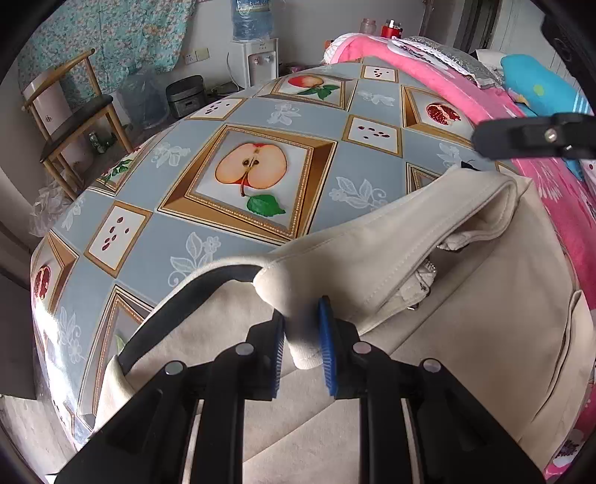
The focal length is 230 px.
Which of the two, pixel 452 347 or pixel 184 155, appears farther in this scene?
pixel 184 155

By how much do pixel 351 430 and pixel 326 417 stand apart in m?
0.017

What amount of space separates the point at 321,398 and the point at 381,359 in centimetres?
4.8

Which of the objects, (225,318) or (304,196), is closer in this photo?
(225,318)

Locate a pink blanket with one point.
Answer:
(551,186)

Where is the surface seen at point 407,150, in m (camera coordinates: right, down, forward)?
(0.122, -0.112, 0.217)

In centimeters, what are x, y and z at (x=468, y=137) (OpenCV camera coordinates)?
(23.5, -15.7, 22.3)

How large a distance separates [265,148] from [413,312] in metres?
0.192

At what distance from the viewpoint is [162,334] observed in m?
0.119

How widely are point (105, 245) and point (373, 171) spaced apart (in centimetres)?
26.2

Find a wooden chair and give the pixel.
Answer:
(71, 123)

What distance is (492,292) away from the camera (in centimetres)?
11.8

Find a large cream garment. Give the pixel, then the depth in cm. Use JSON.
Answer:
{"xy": [466, 298], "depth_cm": 11.9}

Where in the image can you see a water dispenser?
(255, 63)

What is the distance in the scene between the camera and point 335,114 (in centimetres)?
24.5

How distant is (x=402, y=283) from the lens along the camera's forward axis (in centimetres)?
12.0

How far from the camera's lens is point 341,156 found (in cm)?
20.5

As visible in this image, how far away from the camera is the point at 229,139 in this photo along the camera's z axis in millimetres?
216

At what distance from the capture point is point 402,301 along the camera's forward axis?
120mm

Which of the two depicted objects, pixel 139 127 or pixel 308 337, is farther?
pixel 139 127

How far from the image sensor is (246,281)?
134 millimetres

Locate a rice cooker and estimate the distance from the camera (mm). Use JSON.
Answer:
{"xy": [186, 95], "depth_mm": 916}
